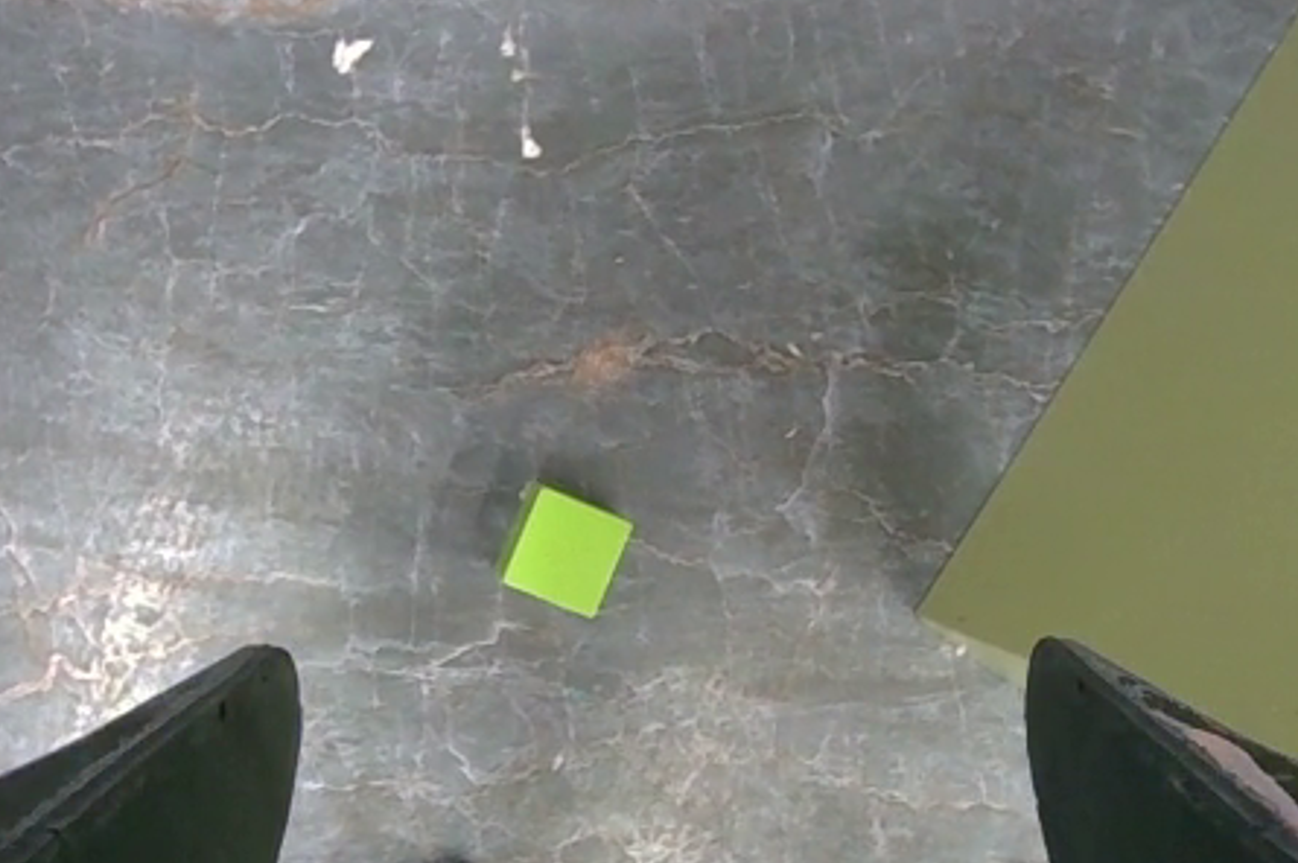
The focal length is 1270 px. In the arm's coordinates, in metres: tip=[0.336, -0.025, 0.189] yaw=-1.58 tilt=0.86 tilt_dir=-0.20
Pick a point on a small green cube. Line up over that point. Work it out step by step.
Small green cube: pixel (573, 540)
Spot straight below the gripper: (523, 568)
Offset right in the picture ≈ 0.012 m
Offset up in the picture ≈ 0.007 m
Picture right, in the arm's axes = (cos(yaw), sin(yaw)) = (cos(-1.58), sin(-1.58)) = (-0.009, -1.000)
Picture up, in the arm's axes = (-sin(yaw), cos(yaw)) = (1.000, -0.009)
Move = offset right · picture right + offset up · picture up = 0.012 · (-0.009, -1.000) + 0.007 · (1.000, -0.009) = (0.007, -0.012) m
Target = tip + move = (0.336, -0.025) + (0.007, -0.012) = (0.343, -0.037) m
Length of the move = √(0.007² + (-0.012)²) = 0.014 m
Lined up to begin with (within 0.02 m)? 0.014 < 0.02, so yes
